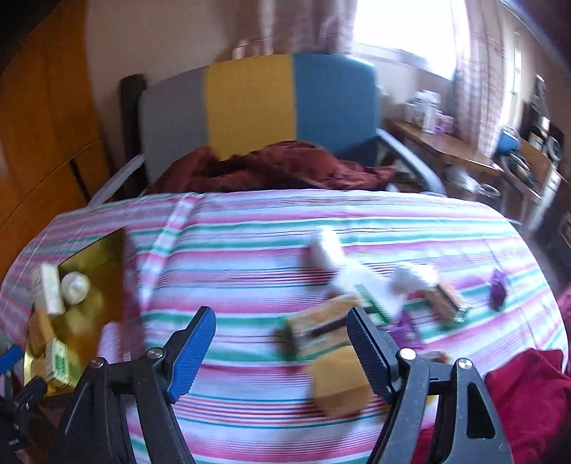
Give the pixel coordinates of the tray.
(x=96, y=257)

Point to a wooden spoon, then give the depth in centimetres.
The camera can't see the wooden spoon from here.

